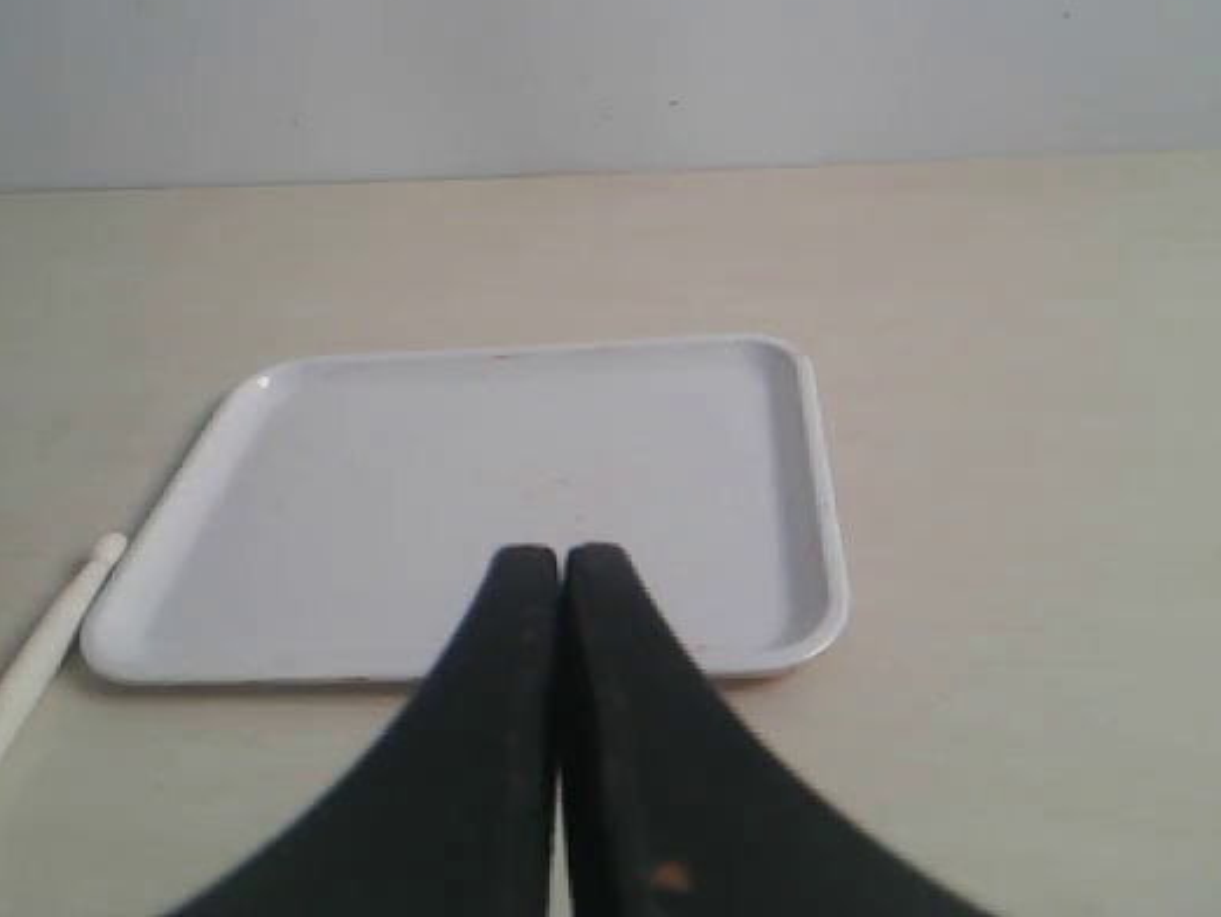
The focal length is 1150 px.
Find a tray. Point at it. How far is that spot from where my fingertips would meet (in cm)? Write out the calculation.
Where the fingertips would meet: pixel (566, 633), depth ≈ 12.0 cm
Tray: pixel (314, 548), depth ≈ 43.7 cm
Forward = object depth - fingertip depth = 43.7 - 12.0 = 31.7 cm
Right of the fingertips ≈ -9.1 cm
Down from the fingertips ≈ 5.7 cm
Distance = √(forward² + right² + down²) = √(31.7² + (-9.1)² + 5.7²) = 33.5 cm
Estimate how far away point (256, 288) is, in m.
0.64
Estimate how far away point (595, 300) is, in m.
0.58
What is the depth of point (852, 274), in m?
0.57
